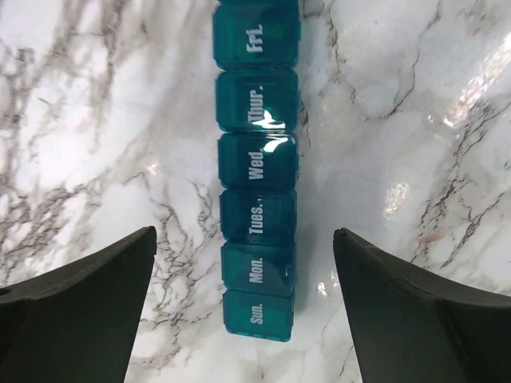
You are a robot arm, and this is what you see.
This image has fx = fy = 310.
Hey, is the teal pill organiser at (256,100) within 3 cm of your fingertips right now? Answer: no
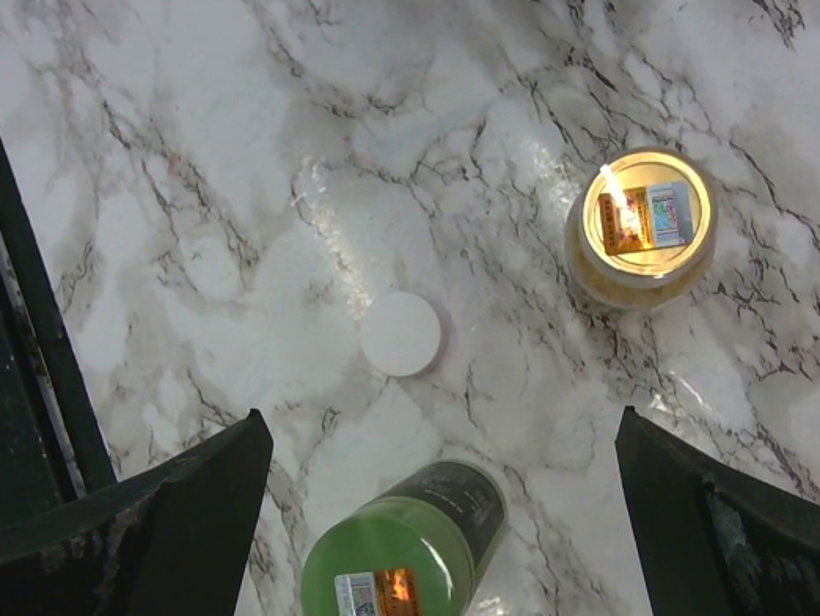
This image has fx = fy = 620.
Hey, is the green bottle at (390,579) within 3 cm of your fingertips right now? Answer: no
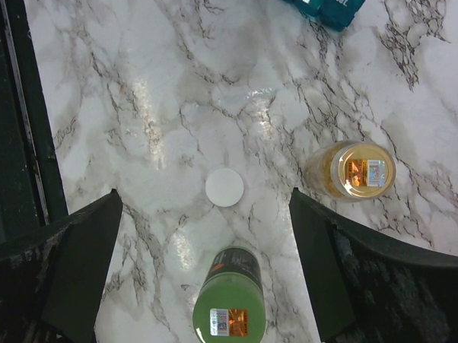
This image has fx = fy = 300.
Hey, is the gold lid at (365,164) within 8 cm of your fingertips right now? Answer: no
